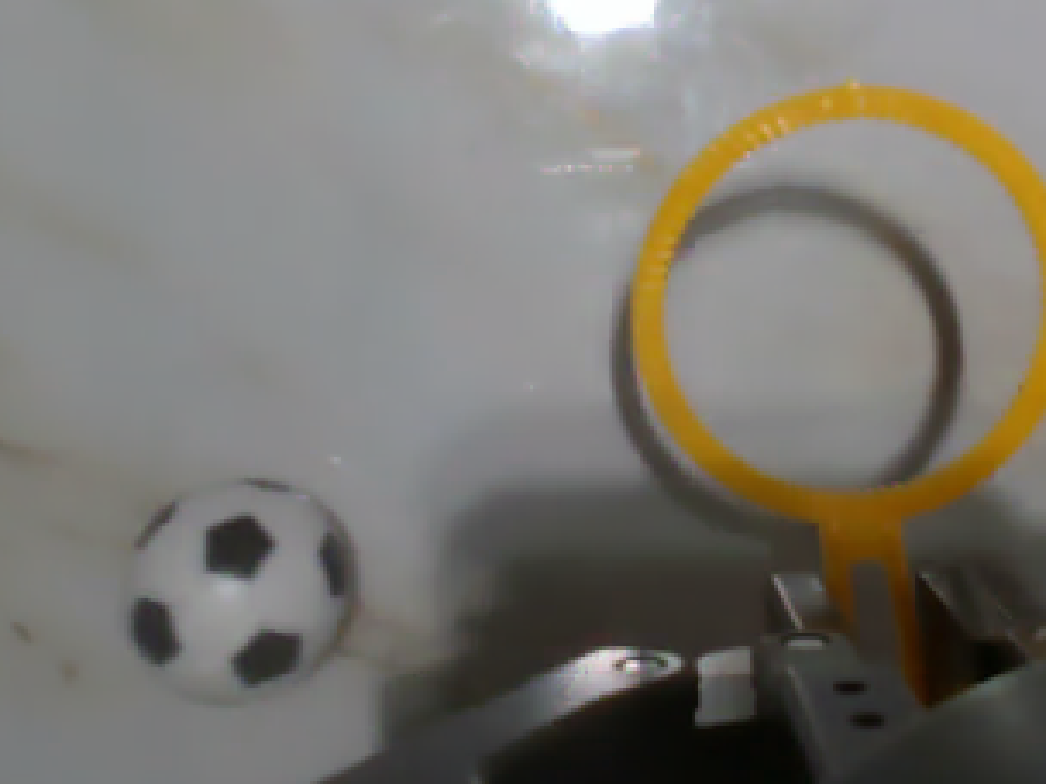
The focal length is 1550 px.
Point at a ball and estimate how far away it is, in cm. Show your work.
Position in the image: (246, 562)
Opposite edges: (132, 593), (352, 593)
Size in pixels = 352 − 132 = 220 px
Physical size ≈ 3.4 cm
Distance from the camera = focal length × physical size ÷ size in pixels = 1550 × 3.4 ÷ 220 = 24.0 cm
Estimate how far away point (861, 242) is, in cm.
27.0
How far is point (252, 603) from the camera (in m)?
0.237
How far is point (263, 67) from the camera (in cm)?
26.7
